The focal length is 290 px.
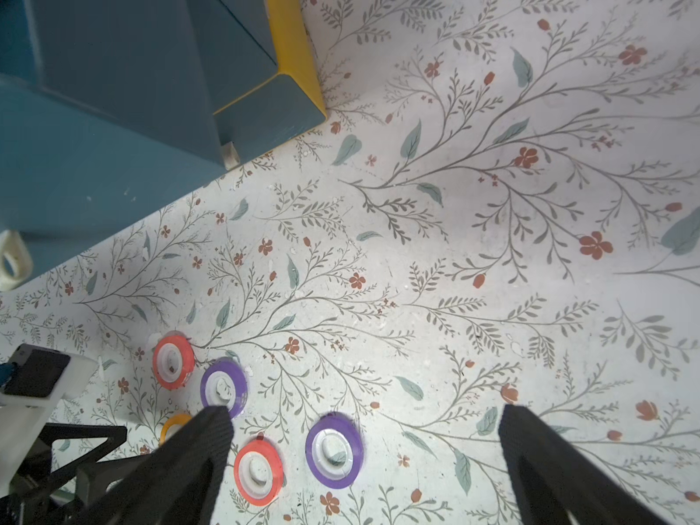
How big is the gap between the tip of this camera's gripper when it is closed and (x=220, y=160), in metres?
0.112

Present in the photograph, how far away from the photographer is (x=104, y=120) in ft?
0.282

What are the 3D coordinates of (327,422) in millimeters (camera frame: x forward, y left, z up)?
(270, 20, -135)

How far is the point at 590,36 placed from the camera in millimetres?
205

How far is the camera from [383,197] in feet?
0.859

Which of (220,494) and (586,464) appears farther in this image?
(220,494)

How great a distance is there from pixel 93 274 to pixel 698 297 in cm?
61.8

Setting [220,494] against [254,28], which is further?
[220,494]

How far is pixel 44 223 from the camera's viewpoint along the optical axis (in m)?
0.128

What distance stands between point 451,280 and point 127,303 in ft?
1.293

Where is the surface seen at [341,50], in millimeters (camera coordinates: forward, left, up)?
(284, 8, 193)

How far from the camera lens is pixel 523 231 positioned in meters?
0.218

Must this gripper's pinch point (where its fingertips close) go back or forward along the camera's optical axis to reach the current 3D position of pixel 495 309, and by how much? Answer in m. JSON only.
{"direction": "forward", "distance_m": 0.127}

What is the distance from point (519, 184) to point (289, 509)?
34.0 cm

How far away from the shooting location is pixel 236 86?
215 millimetres

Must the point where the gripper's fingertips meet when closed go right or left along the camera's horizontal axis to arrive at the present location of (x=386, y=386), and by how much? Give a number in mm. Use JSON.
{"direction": "right", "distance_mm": 27}

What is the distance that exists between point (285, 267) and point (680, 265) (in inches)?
12.02

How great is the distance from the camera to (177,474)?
7.6cm

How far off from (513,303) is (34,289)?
0.647 meters

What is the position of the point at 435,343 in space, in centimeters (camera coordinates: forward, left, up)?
(24.0, -7.1, -6.2)

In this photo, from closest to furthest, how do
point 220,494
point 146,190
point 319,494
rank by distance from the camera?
point 146,190, point 319,494, point 220,494

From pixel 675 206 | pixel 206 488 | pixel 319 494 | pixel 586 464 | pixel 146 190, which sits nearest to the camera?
pixel 586 464

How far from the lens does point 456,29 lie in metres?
0.242

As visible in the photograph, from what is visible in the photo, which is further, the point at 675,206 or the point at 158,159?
the point at 675,206

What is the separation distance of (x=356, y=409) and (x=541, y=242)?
0.201 metres

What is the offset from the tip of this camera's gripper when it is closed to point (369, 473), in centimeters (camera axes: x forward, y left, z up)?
(16.2, -1.2, -12.2)

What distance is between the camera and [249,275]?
0.317 metres
